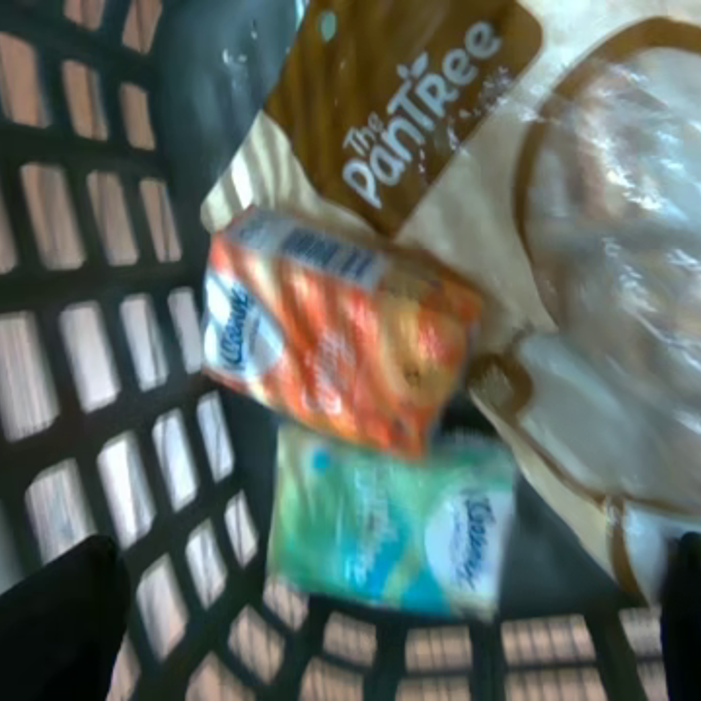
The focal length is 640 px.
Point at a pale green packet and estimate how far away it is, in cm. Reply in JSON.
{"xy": [392, 526], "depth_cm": 19.5}
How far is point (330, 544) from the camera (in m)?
0.200
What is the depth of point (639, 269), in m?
0.161
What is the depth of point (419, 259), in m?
0.178
